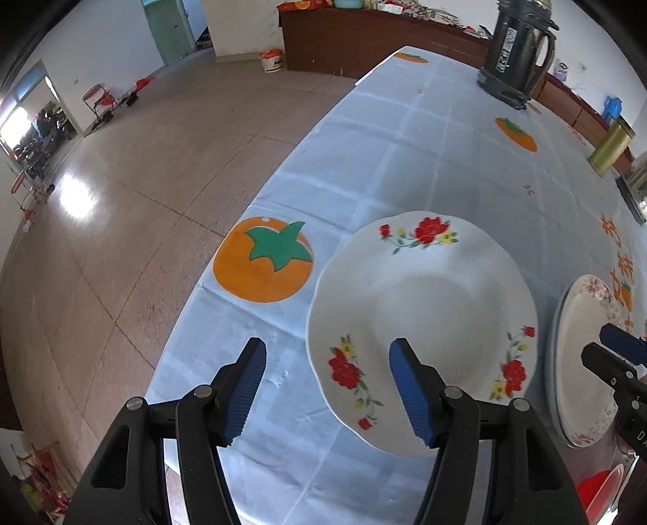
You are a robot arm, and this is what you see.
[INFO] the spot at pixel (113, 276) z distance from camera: 117.6 cm
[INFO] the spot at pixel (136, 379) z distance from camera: 93.8 cm
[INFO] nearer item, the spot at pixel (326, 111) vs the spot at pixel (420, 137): The spot at pixel (420, 137)
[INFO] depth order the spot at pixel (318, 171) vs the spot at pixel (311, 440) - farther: The spot at pixel (318, 171)
